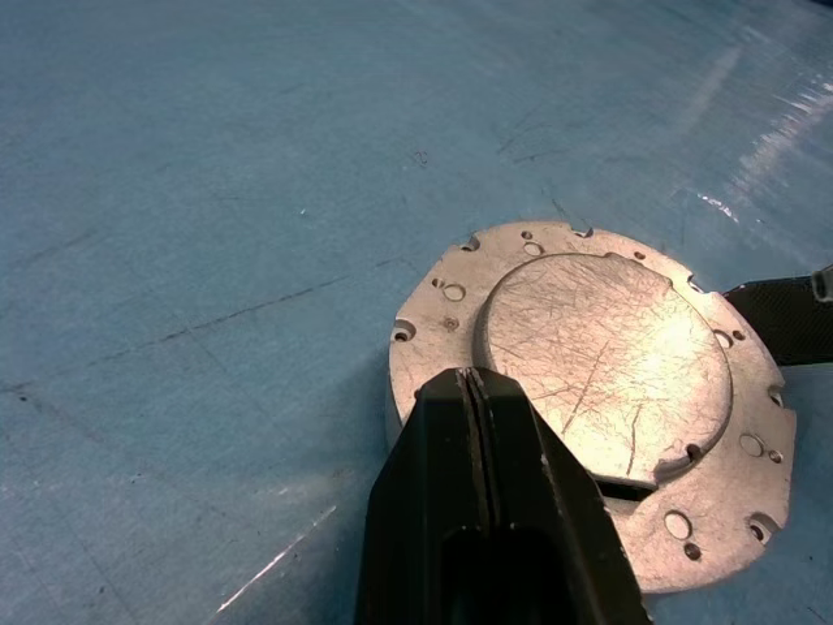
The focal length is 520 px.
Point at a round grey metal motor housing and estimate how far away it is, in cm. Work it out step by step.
Position in the image: (641, 365)
Endpoints: (419, 284), (788, 502)
Span in pixels = √((788 − 419)² + (502 − 284)²) = 429 px
Physical span ≈ 8.7 cm
Distance from the camera = focal length × physical span / span in pixels = 520 × 8.7 / 429 = 10.5 cm
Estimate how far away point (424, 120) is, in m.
0.224
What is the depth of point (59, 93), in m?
0.180
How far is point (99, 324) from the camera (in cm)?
13.4
